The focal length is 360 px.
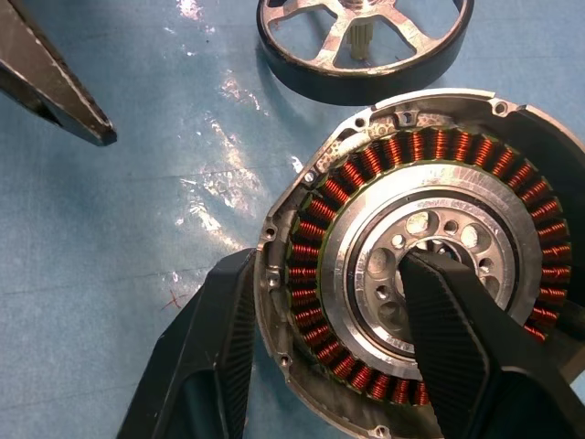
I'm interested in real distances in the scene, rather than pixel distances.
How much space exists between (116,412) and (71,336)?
0.027 meters

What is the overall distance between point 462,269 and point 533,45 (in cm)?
14.7

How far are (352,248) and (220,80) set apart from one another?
3.48 inches

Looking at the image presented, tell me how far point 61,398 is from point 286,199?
90 mm

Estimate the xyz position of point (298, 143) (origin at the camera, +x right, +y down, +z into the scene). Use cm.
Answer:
(0.4, -2.9, 14.1)

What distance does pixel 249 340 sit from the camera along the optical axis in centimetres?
8.4

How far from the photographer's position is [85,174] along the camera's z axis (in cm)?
12.7

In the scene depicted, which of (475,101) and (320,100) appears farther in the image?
(320,100)

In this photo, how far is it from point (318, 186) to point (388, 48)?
87 mm

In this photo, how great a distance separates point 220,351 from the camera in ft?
0.205

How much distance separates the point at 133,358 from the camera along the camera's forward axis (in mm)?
111

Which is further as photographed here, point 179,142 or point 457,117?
point 179,142

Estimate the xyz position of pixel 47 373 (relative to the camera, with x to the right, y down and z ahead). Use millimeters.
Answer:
(-73, 47, 108)

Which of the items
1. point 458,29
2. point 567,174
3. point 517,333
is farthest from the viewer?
point 458,29

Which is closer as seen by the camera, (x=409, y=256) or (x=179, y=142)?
(x=409, y=256)

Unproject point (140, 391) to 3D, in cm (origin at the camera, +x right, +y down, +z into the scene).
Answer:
(-2.4, 2.8, 5.8)

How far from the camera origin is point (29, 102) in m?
0.084

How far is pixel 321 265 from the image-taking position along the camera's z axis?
10.4 centimetres

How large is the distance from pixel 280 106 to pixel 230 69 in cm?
2.6

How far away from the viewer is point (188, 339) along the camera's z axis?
2.58 inches

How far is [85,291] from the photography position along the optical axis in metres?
0.116

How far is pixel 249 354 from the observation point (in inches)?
3.31

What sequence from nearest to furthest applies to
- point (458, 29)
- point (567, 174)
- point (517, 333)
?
point (517, 333)
point (567, 174)
point (458, 29)
